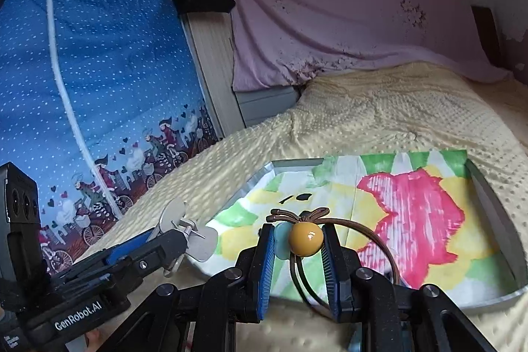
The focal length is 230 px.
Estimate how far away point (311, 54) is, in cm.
125.4
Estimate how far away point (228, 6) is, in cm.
107.3
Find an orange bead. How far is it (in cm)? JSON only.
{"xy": [306, 237], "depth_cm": 10.9}
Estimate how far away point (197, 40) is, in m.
1.115
